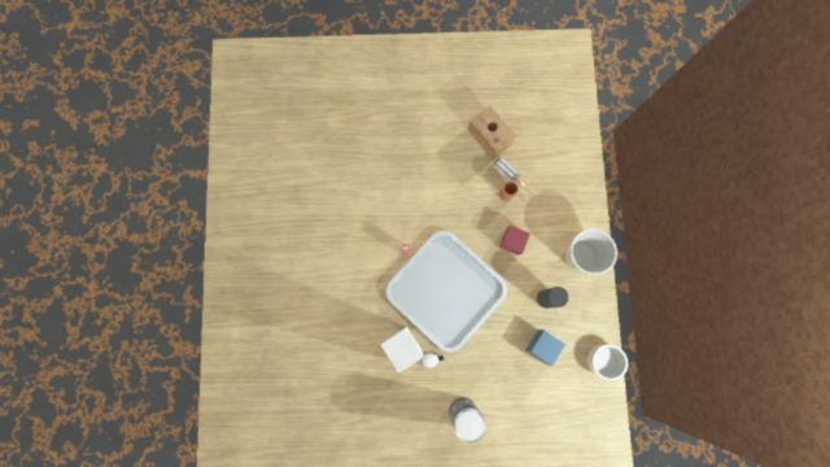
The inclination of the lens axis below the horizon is 80 degrees.
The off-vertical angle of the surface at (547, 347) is 90 degrees.
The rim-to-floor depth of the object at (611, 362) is 3 centimeters.
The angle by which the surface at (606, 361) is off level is 0 degrees.
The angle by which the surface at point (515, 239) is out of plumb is 90 degrees.
